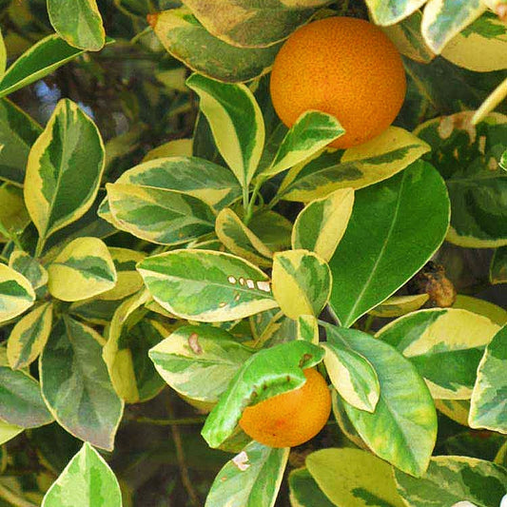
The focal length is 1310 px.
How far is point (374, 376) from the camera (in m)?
0.45
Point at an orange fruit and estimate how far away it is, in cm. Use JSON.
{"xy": [340, 77], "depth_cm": 47.5}
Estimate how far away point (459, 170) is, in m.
0.55
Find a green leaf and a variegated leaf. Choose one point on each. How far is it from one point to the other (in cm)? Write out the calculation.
Green leaf: pixel (388, 240), depth ≈ 50.7 cm
Variegated leaf: pixel (394, 408), depth ≈ 44.9 cm
Gap in the image plane ≈ 5.9 cm
Depth gap = 50.7 − 44.9 = 5.8 cm
Straight-line distance = √(gap in the image plane² + depth gap²) = √(5.9² + 5.8²) = 8.3 cm
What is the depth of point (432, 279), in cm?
53.5
